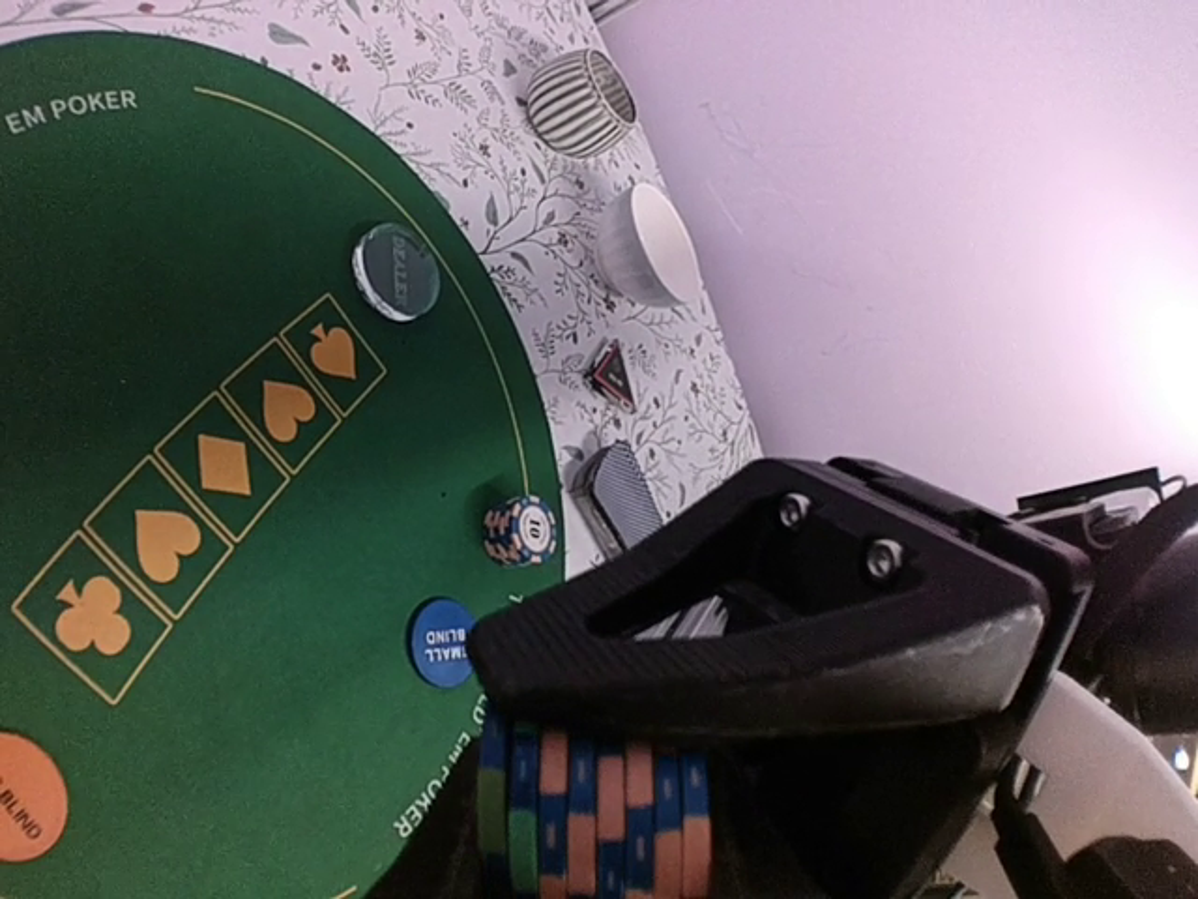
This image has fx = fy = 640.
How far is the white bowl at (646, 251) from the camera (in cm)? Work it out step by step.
Actual size: about 10.3 cm
Opposite edges: (625, 194), (662, 306)
Size in the image = sqrt((662 - 625)^2 + (306 - 194)^2) = 118 px
Distance from the camera = focal length * actual size / size in the image = 640 * 10.3 / 118 = 55.9 cm
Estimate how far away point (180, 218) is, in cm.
25.0
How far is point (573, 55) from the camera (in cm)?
50.1
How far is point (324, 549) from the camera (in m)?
0.286
